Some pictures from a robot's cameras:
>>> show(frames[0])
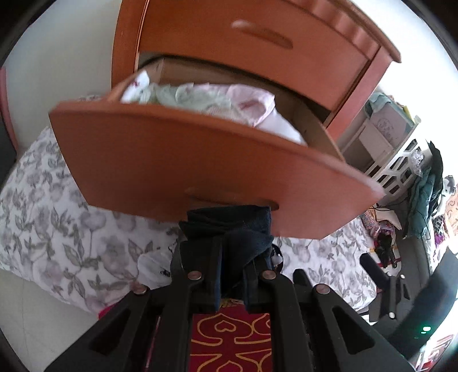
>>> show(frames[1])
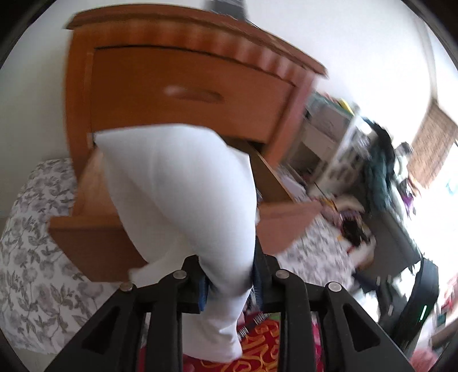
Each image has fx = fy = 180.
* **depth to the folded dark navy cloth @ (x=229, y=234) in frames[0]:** 4.2 inches
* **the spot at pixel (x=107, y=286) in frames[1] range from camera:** 11.2 inches
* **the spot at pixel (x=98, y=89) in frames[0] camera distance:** 19.7 inches
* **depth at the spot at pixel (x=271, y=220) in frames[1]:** 8.7 inches
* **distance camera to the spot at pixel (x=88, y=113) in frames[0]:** 3.4 inches
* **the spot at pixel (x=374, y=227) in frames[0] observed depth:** 21.1 inches
